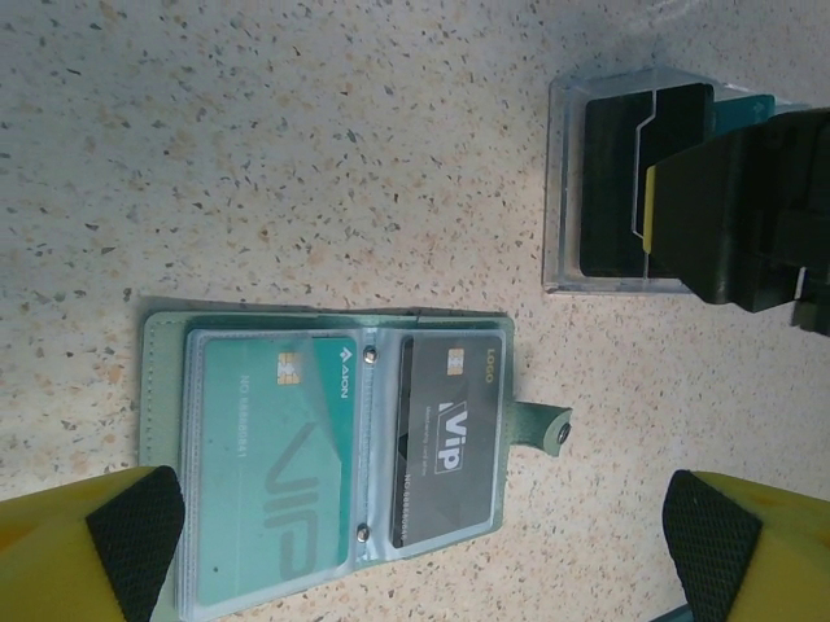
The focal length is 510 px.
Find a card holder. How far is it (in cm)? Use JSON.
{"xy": [162, 415], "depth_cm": 15.6}
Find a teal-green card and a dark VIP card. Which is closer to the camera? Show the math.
Teal-green card: at (272, 454), depth ≈ 17.0 cm
Dark VIP card: at (446, 441), depth ≈ 21.4 cm
Comparison: 17.0 < 21.4
Closer to the camera: teal-green card
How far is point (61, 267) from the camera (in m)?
0.144
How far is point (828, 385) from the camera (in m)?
0.497
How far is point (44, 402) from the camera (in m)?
0.144
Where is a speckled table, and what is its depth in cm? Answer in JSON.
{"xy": [260, 156], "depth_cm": 17.4}
